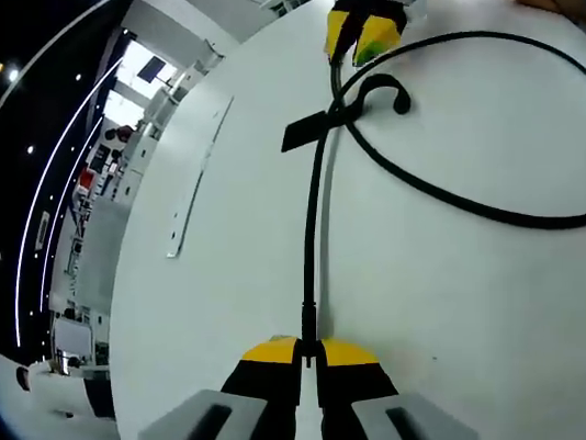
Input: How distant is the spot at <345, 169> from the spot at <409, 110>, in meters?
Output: ~0.066 metres
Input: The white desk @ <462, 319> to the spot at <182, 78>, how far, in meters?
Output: ~3.160 metres
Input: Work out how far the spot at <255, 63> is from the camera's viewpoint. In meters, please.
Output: ~0.399 metres
